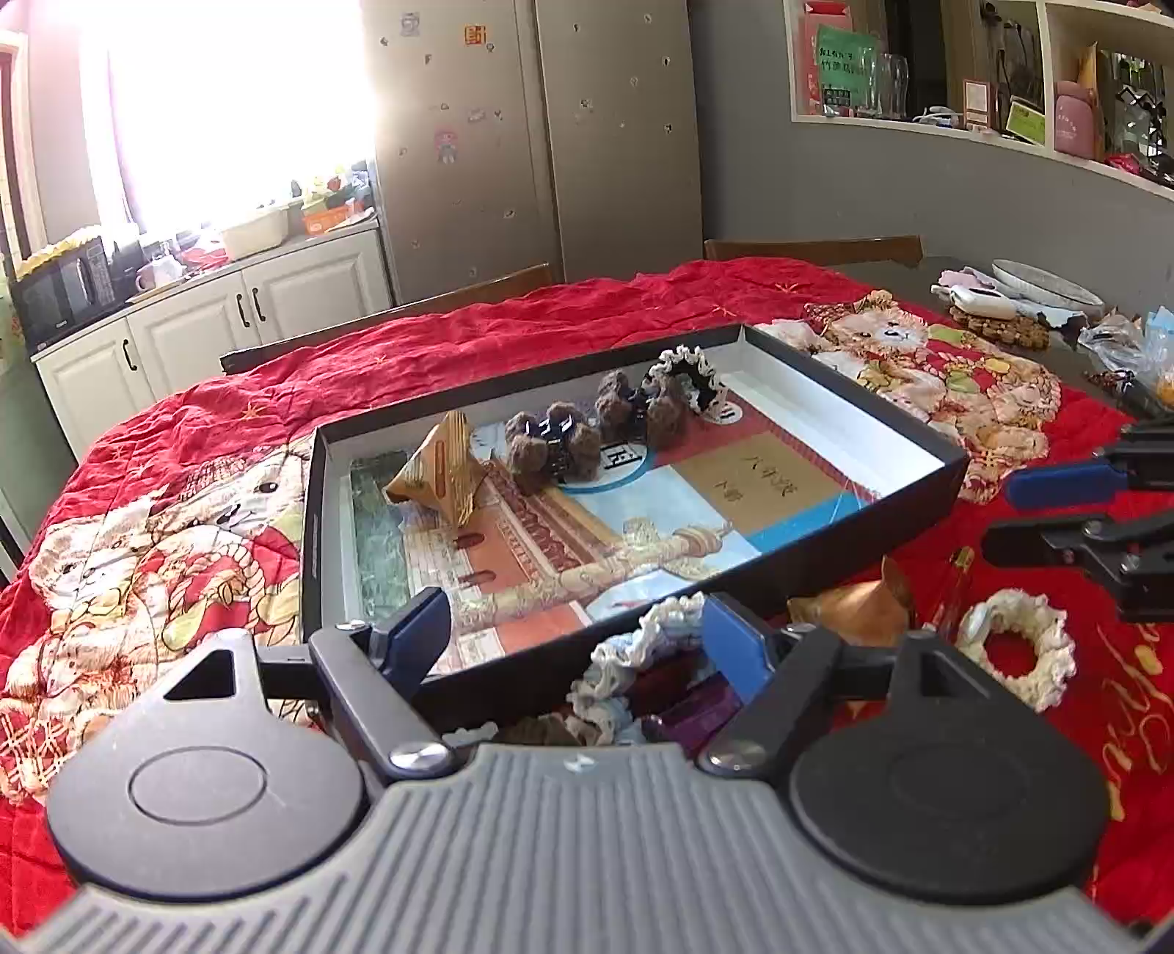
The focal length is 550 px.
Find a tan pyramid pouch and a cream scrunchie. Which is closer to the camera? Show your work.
Tan pyramid pouch: pixel (441, 470), depth ≈ 27.3 cm
Cream scrunchie: pixel (1019, 646), depth ≈ 17.6 cm
Comparison: 17.6 < 27.3
Closer to the camera: cream scrunchie
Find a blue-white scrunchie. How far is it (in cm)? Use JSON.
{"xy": [637, 646], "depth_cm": 16.2}
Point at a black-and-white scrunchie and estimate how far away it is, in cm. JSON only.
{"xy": [687, 368], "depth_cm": 33.5}
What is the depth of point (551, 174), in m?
1.301
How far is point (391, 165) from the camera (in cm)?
113.5
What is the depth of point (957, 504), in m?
0.261
